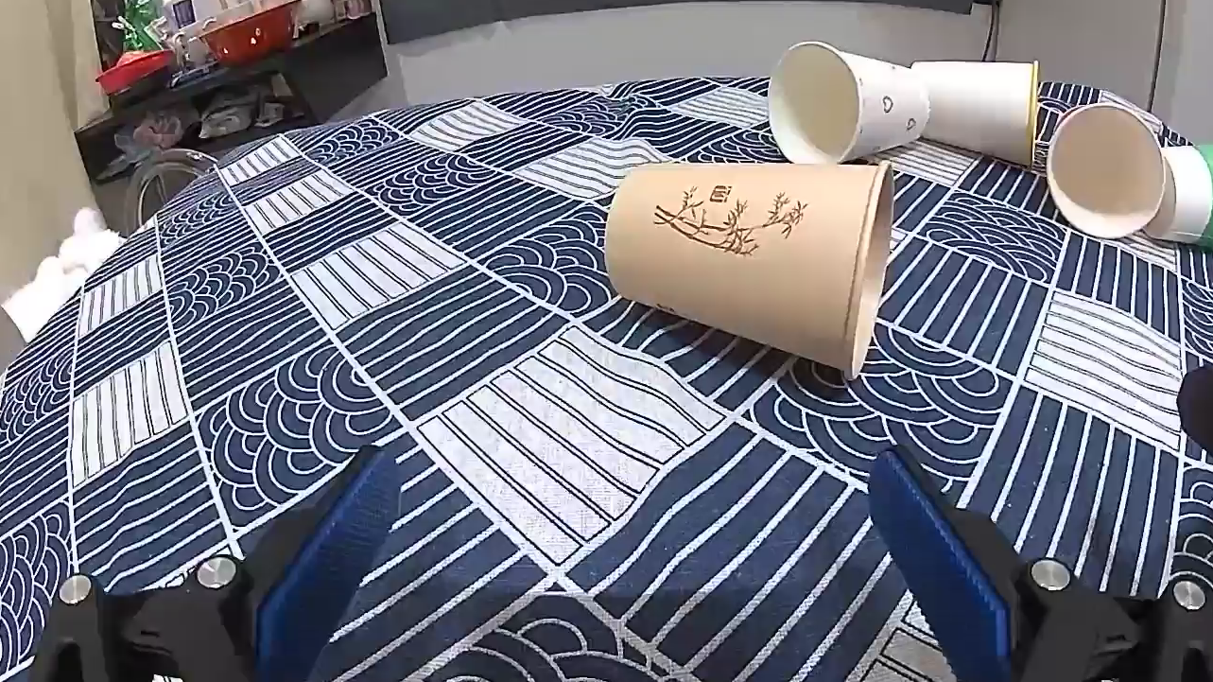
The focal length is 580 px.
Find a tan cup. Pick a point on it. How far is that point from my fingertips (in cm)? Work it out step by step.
Where the fingertips would meet: pixel (629, 440), depth ≈ 13.1 cm
Tan cup: pixel (776, 254), depth ≈ 15.7 cm
Forward = object depth - fingertip depth = 15.7 - 13.1 = 2.6 cm
Right of the fingertips ≈ 4.0 cm
Down from the fingertips ≈ -4.4 cm
Distance = √(forward² + right² + down²) = √(2.6² + 4.0² + (-4.4)²) = 6.5 cm
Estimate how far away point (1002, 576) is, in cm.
6.4
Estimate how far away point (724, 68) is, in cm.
101.0
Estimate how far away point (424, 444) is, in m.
0.171
